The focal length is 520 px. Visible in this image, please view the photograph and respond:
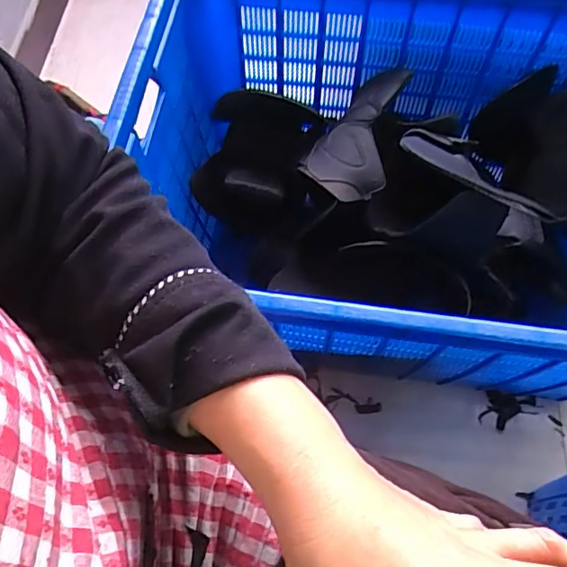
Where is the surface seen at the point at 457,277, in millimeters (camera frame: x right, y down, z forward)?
(236, -8, 708)

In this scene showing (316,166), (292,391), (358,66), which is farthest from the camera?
(358,66)

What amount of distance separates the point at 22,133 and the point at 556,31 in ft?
2.577

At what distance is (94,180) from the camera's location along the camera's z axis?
0.945 ft

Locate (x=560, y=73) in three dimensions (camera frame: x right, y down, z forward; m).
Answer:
(0.407, -0.309, 0.769)

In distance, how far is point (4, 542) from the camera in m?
0.157

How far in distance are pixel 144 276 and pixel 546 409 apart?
0.764 m

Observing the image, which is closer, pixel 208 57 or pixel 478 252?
pixel 478 252

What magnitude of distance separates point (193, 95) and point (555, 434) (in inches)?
30.53

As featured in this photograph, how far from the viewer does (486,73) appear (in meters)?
0.829

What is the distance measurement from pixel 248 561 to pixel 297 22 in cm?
73.1

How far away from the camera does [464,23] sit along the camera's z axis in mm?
756

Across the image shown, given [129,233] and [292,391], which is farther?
[129,233]

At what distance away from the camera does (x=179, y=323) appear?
9.72 inches

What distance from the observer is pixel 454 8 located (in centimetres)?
74.9

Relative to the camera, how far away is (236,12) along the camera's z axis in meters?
0.793

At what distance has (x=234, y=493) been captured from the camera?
343 mm

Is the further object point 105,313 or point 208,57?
point 208,57

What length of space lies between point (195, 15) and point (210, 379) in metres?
0.686

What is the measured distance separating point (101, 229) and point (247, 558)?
0.221 meters

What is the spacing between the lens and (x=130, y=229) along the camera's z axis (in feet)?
0.913

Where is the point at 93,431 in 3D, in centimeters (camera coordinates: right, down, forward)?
(-10.2, 8.0, 28.1)

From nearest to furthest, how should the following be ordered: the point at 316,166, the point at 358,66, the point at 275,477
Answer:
the point at 275,477 < the point at 316,166 < the point at 358,66
